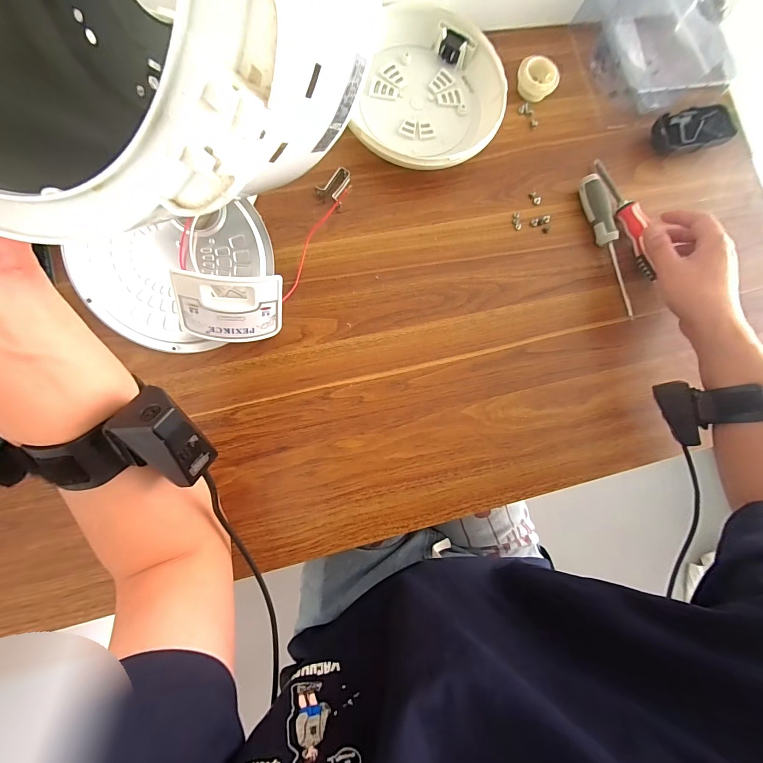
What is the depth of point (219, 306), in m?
0.343
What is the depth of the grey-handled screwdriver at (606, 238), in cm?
44.4
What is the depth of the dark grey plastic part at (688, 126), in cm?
48.4
